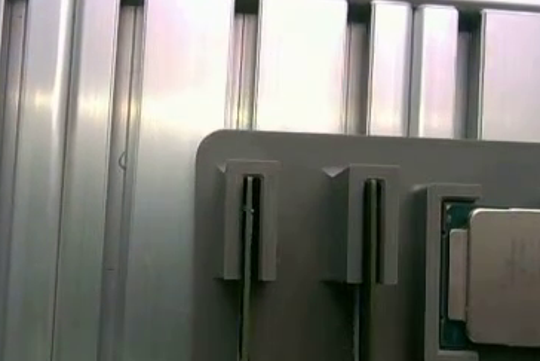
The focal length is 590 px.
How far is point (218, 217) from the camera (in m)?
0.19
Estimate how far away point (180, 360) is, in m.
0.20
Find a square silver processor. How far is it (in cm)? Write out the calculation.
Location: (527, 260)
Endpoints: (525, 210), (525, 346)
Span in pixels = 346 − 210 = 136 px
Actual span ≈ 4.3 cm
Distance from the camera = focal length × actual span / span in pixels = 590 × 4.3 / 136 = 18.7 cm
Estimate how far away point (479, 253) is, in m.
0.18
